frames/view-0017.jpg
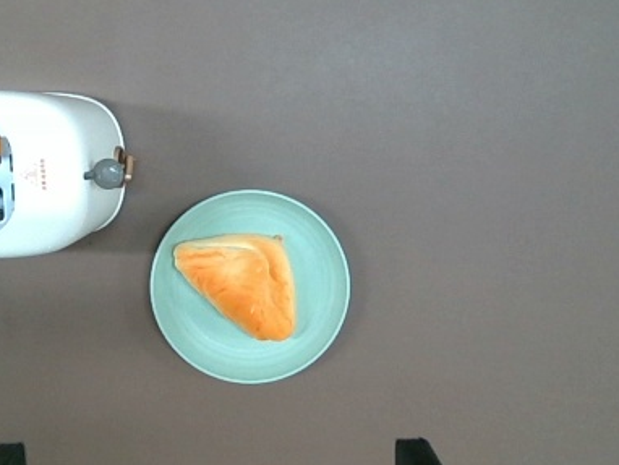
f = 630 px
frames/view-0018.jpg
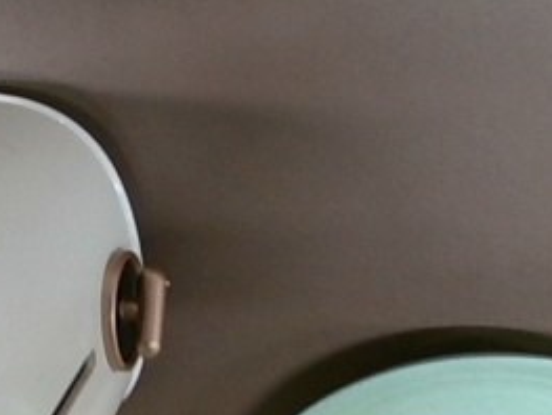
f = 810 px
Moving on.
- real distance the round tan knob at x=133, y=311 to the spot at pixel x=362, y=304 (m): 0.09
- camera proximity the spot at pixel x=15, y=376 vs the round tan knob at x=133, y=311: spot at pixel x=15, y=376
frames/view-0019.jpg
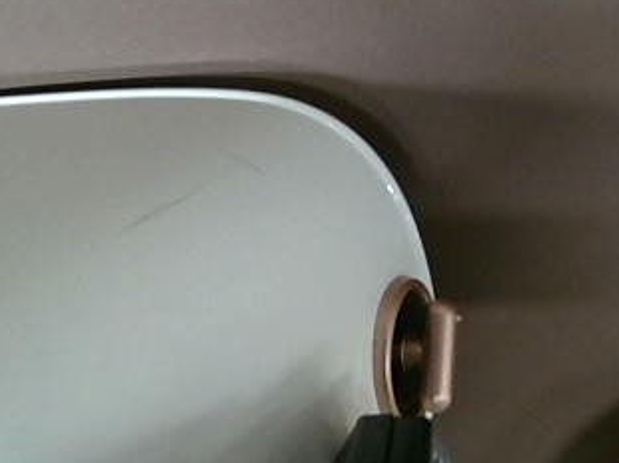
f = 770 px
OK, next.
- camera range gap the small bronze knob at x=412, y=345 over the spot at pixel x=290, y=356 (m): 0.03
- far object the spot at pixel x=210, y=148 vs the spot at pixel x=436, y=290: spot at pixel x=436, y=290
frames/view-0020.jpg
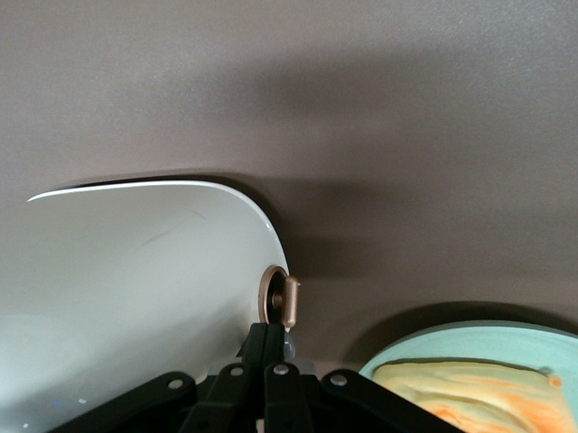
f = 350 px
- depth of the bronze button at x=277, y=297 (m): 0.19
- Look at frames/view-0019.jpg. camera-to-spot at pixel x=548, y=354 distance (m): 0.24
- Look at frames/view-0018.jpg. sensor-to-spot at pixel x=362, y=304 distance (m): 0.30
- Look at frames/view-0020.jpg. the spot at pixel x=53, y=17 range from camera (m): 0.22
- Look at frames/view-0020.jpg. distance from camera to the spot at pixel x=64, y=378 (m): 0.11
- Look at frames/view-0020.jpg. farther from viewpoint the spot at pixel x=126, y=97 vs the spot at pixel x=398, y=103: spot at pixel x=126, y=97
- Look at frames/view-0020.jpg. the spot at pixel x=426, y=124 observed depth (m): 0.18
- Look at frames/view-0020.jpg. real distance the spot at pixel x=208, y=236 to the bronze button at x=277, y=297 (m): 0.05
